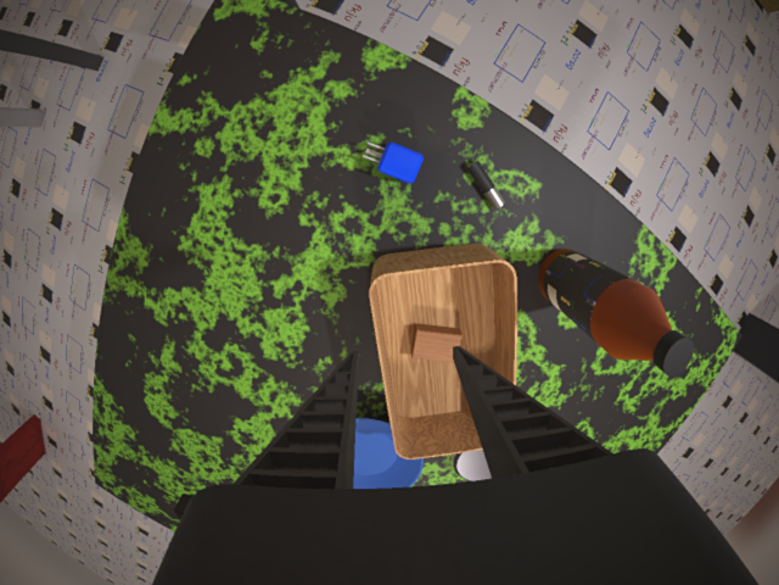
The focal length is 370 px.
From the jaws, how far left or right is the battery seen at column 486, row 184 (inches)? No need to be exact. Right: 4 in.
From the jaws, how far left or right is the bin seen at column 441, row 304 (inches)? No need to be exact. Right: 2 in.
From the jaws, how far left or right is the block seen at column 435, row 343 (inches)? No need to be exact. Right: 2 in.
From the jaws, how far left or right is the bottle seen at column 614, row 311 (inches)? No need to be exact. Right: 7 in.
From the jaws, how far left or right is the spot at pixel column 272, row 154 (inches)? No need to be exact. Left: 5 in.
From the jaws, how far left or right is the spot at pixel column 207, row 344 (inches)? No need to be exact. Left: 9 in.
